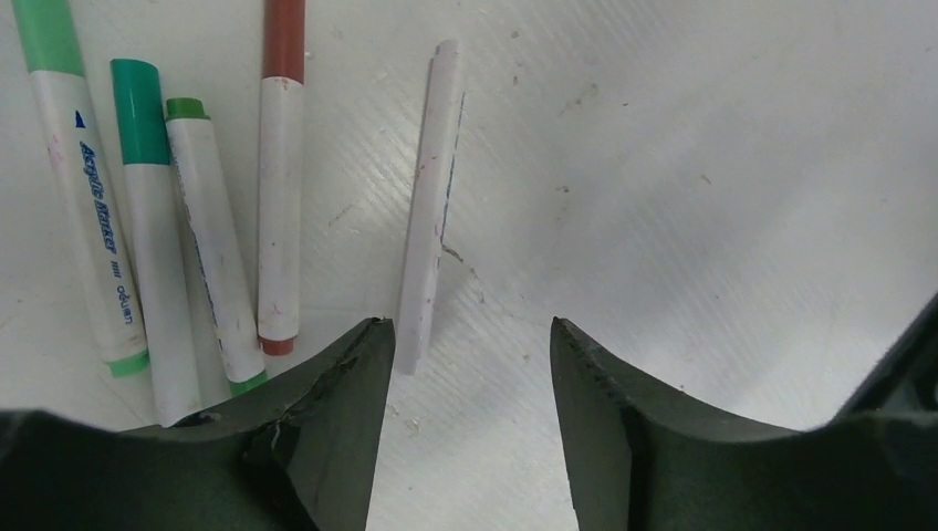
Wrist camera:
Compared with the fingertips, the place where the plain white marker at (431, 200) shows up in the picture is higher.
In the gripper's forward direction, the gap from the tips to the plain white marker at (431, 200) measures 5.5 centimetres.
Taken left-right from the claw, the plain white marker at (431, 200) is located 1.5 centimetres left.
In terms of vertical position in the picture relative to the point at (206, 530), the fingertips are further up.
